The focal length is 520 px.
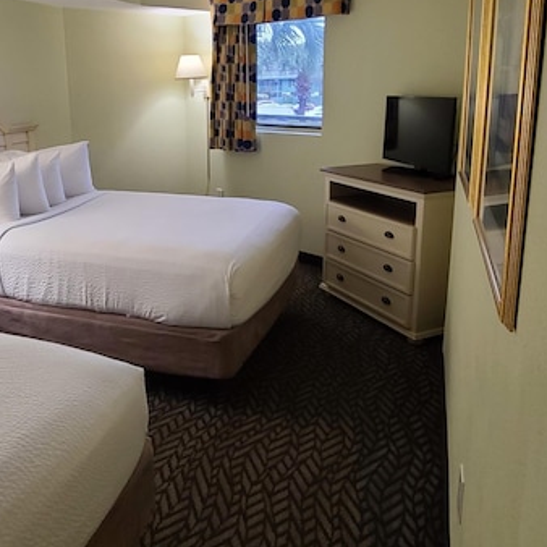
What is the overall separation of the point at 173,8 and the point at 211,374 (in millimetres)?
3181

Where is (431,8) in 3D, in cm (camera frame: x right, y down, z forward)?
(99, -169, 325)

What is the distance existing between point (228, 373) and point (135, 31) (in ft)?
11.1

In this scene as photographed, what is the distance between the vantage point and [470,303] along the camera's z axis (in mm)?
1748

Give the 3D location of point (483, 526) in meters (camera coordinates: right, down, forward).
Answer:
(0.39, 0.47, 1.19)

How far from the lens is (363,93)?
12.3ft

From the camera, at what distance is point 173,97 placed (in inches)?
190

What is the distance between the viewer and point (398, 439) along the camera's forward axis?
8.04 feet

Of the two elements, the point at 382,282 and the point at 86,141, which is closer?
the point at 382,282

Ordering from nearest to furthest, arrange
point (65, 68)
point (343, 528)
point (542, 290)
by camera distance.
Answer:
point (542, 290)
point (343, 528)
point (65, 68)

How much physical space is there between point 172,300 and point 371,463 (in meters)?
1.05

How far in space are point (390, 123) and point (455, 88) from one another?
44cm

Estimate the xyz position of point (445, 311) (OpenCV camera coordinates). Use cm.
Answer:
(92, 17, 316)

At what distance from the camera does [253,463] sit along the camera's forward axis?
225cm

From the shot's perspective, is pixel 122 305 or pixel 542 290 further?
pixel 122 305

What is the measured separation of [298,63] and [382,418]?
288 centimetres

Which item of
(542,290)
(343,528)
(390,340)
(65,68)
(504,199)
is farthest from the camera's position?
(65,68)

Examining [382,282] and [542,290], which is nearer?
[542,290]

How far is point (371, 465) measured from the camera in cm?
230

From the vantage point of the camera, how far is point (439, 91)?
3362mm

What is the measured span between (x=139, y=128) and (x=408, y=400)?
130 inches

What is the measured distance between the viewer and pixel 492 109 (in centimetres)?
132

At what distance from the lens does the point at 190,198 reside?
3475 mm
